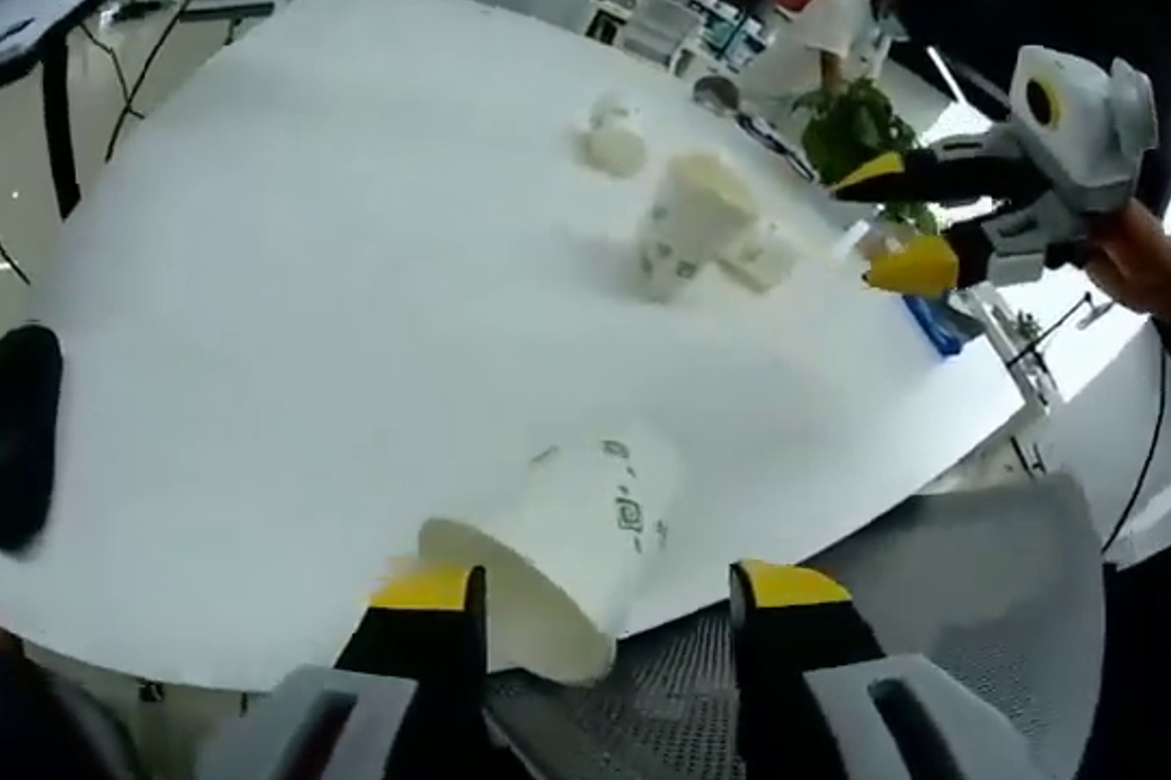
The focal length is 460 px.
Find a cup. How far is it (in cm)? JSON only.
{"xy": [703, 210], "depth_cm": 26.8}
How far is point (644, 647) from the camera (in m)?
0.176
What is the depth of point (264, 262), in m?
0.197
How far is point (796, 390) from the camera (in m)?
0.355
